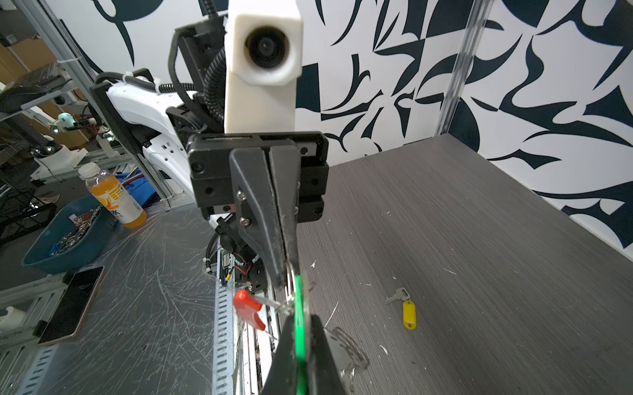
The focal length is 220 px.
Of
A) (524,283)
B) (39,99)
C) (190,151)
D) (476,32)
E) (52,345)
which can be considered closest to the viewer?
(190,151)

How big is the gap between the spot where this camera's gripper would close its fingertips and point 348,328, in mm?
387

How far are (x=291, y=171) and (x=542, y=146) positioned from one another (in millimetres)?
774

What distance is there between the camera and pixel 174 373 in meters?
0.405

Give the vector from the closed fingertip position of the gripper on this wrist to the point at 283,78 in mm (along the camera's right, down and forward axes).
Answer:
(-9, -109, 19)

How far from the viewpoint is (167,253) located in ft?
1.950

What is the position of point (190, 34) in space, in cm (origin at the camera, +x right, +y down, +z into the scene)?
(-9.3, -12.9, 18.4)

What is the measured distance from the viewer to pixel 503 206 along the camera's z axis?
0.570 meters

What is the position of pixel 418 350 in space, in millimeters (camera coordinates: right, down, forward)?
(204, 248, 386)

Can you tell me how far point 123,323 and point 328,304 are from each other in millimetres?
444

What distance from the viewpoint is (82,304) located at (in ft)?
1.685

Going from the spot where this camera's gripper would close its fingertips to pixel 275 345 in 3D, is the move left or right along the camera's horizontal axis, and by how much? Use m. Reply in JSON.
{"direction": "left", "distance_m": 0.049}

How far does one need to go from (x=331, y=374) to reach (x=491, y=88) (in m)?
0.895

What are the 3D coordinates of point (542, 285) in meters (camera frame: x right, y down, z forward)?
(0.470, 0.156, 0.432)

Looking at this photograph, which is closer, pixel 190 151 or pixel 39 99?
pixel 190 151

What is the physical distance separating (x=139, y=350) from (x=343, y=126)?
768 millimetres

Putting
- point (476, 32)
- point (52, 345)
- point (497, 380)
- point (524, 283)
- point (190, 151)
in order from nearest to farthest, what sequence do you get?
point (190, 151)
point (497, 380)
point (524, 283)
point (52, 345)
point (476, 32)

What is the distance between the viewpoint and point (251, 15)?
9.2cm

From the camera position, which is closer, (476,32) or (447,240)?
(447,240)

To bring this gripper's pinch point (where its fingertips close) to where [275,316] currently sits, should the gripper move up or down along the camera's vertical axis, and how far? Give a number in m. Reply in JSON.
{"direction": "down", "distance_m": 0.174}

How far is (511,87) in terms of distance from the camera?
2.005 feet

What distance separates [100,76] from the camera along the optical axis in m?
0.398

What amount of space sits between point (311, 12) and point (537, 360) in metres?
0.790

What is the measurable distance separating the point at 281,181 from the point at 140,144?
463 mm

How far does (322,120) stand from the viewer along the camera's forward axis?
0.736 meters

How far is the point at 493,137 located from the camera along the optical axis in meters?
0.685

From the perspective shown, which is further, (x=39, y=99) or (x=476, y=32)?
(x=476, y=32)
